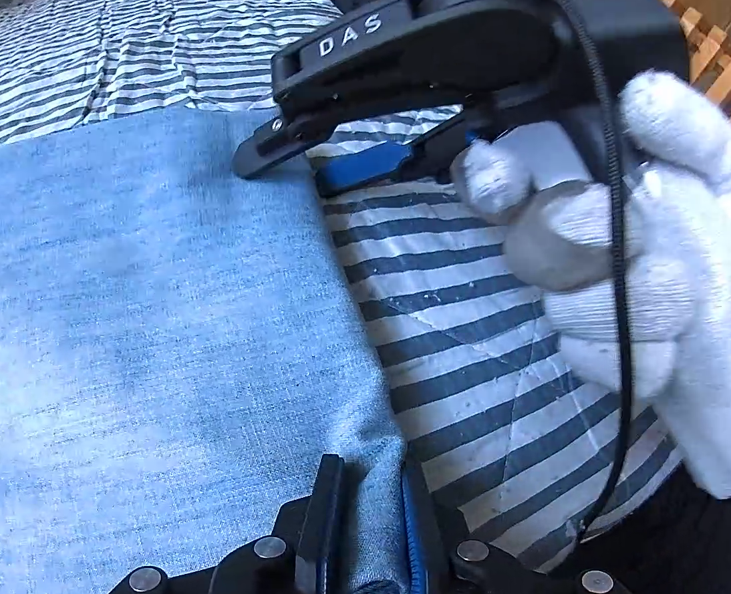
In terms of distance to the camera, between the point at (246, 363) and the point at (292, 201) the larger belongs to the point at (292, 201).
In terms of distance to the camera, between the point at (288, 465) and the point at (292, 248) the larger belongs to the point at (292, 248).
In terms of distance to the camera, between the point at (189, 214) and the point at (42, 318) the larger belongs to the point at (189, 214).
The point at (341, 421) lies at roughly 5.1 in from the camera.
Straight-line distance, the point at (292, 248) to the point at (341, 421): 2.7 in.
